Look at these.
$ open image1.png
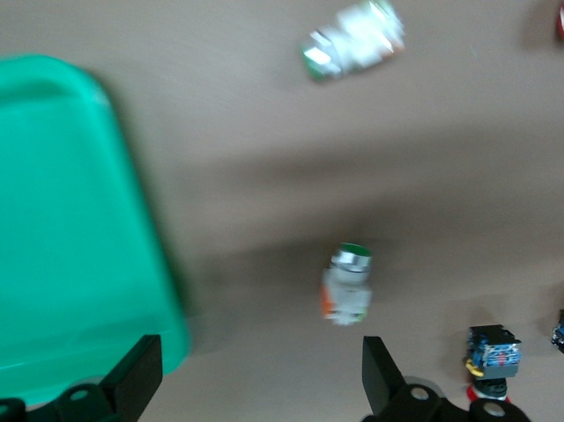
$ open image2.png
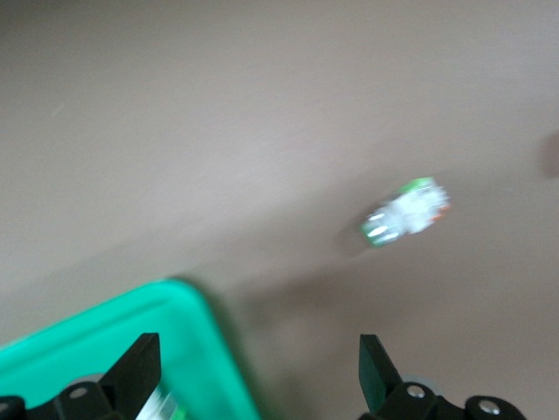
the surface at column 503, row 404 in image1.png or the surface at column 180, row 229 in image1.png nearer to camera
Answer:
The surface at column 503, row 404 in image1.png
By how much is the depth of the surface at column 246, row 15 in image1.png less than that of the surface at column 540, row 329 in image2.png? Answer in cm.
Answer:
5.4 centimetres
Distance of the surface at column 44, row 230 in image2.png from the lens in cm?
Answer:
About 28.6 centimetres
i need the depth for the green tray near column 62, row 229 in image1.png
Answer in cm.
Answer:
About 28.1 centimetres
